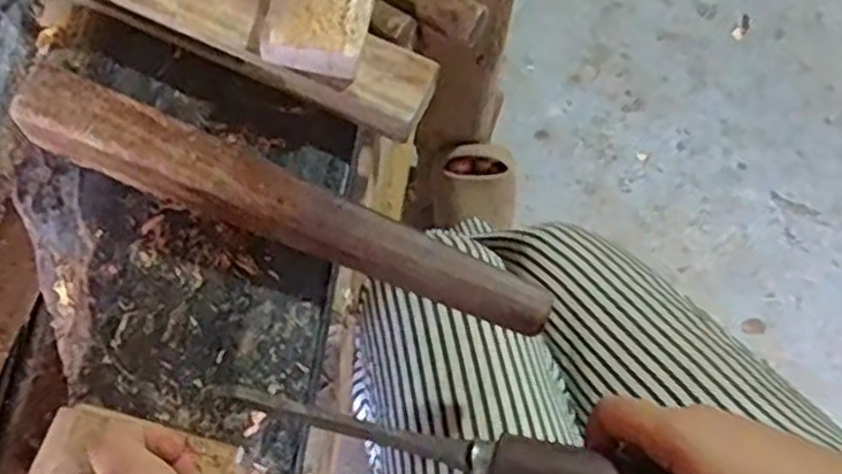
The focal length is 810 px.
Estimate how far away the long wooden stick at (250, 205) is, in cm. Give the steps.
Edge pixels: (17, 95), (547, 322)
Real size ≈ 33.9 cm
Size in the image = √((547 - 17)² + (322 - 95)²) = 577 px
Distance = focal length · real size / size in the image = 810 · 33.9 / 577 = 47.6 cm
